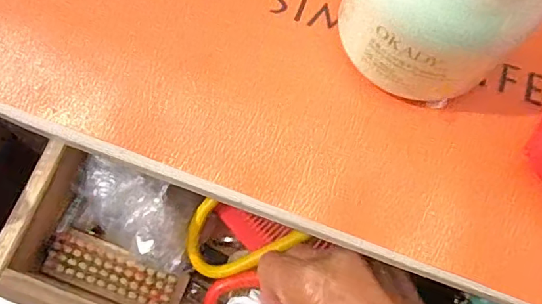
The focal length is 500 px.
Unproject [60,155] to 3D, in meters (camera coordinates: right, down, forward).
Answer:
(-0.133, 0.002, 0.306)

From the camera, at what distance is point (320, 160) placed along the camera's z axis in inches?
10.21

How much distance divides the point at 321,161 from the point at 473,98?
0.261 ft

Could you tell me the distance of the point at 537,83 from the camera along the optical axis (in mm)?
247

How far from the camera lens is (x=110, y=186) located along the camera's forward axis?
304 millimetres

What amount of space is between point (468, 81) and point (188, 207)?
0.19 m

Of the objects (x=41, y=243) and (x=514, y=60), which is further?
(x=41, y=243)

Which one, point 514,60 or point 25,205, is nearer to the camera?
point 514,60

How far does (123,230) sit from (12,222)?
6.5 cm

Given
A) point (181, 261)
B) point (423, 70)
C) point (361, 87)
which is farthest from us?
point (181, 261)

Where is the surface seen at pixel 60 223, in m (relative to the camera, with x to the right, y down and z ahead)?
(-0.144, 0.048, 0.336)

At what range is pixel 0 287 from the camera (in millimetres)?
273

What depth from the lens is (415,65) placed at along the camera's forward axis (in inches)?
8.00

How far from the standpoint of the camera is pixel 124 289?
0.32 m

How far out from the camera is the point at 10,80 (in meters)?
0.23

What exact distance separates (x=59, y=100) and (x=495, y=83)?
212 millimetres

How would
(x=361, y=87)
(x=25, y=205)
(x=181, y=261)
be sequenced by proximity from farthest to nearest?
(x=181, y=261), (x=25, y=205), (x=361, y=87)

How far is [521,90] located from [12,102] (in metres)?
0.24

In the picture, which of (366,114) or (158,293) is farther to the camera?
(158,293)

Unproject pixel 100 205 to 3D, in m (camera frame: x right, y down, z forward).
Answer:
(-0.105, 0.033, 0.304)

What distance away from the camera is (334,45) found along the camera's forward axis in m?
0.25

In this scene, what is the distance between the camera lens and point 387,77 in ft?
0.72

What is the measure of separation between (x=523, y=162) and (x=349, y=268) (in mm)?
96
